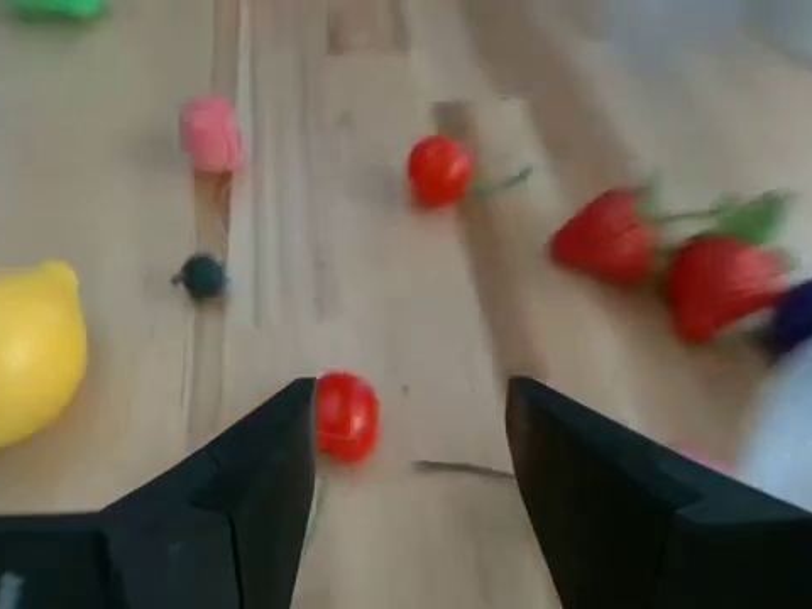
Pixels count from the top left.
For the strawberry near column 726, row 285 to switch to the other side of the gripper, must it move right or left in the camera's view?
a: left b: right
a
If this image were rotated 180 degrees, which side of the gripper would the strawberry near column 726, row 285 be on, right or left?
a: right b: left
b
